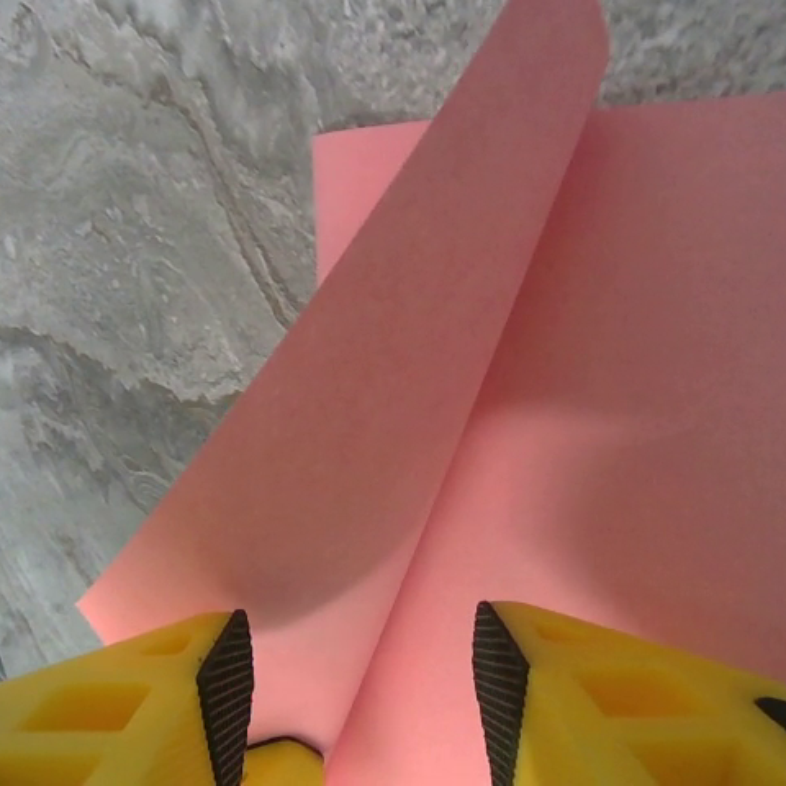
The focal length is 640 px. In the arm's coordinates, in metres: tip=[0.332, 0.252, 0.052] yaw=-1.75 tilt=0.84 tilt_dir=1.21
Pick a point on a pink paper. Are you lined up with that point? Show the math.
Pink paper: pixel (664, 459)
Spot straight below the gripper: (498, 550)
Error right in the picture ≈ 0.026 m
Error up in the picture ≈ 0.026 m
Picture right, in the arm's axes = (cos(yaw), sin(yaw)) = (cos(-1.75), sin(-1.75)) = (-0.178, -0.984)
Picture up, in the arm's axes = (-sin(yaw), cos(yaw)) = (0.984, -0.178)
Move = error right * picture right + error up * picture up = 0.026 * (-0.178, -0.984) + 0.026 * (0.984, -0.178) = (0.021, -0.030) m
Goal = tip + move = (0.332, 0.252) + (0.021, -0.030) = (0.353, 0.222) m
Distance to move = sqrt(0.021^2 + (-0.030)^2) = 0.037 m
Lined up (within 0.02 m)? 0.037 >= 0.02, so no
